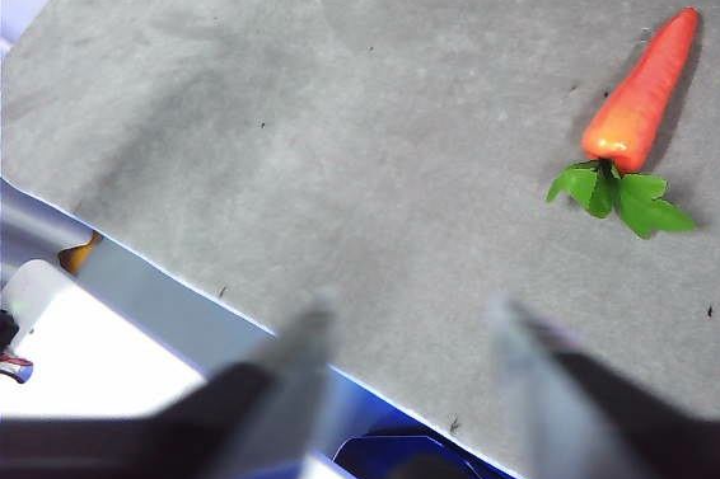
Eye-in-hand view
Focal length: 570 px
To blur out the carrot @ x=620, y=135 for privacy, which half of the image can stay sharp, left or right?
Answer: left
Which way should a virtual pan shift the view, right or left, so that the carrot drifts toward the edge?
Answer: left
